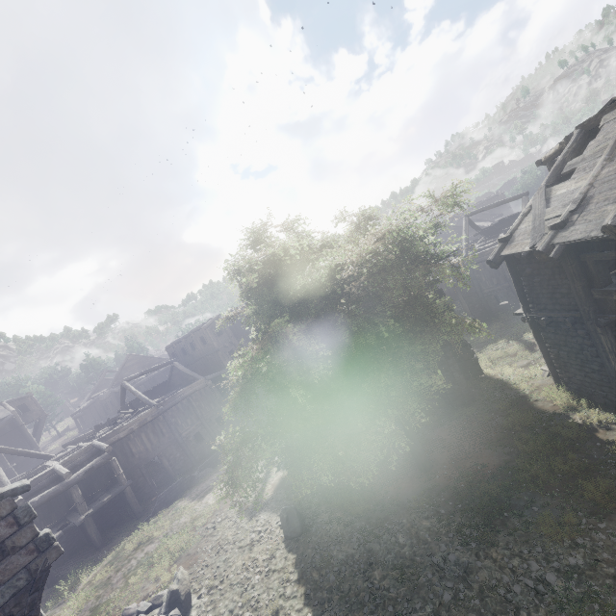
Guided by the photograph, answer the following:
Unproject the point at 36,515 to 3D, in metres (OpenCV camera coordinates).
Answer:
(-7.03, 5.36, 7.96)

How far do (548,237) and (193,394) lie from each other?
88.0 feet

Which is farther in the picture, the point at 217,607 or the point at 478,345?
the point at 478,345

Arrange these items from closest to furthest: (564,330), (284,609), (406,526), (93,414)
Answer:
(284,609) → (406,526) → (564,330) → (93,414)

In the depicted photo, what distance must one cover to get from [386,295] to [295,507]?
9.65 metres

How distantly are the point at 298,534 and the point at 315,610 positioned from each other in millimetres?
2989

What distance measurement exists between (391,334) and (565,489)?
21.8 ft

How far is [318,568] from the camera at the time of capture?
33.1 feet

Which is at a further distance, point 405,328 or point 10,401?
point 10,401

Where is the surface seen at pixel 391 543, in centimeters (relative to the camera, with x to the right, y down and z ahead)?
(267, 753, 986)

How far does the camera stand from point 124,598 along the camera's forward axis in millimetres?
12688

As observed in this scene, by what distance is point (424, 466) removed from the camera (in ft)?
40.1

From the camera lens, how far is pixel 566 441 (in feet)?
34.6

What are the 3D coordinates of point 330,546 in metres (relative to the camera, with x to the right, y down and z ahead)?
(0.79, 8.31, 10.75)

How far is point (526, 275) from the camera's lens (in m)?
12.3

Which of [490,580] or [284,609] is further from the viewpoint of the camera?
[284,609]

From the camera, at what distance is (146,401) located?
84.3 ft

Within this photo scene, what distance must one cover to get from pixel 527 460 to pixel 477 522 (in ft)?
8.72

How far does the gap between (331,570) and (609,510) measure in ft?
26.0

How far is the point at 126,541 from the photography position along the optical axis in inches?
690

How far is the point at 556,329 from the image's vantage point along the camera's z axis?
39.1 ft

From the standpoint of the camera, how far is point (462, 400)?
1583cm

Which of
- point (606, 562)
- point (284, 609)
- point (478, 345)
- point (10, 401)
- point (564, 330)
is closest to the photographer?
point (606, 562)
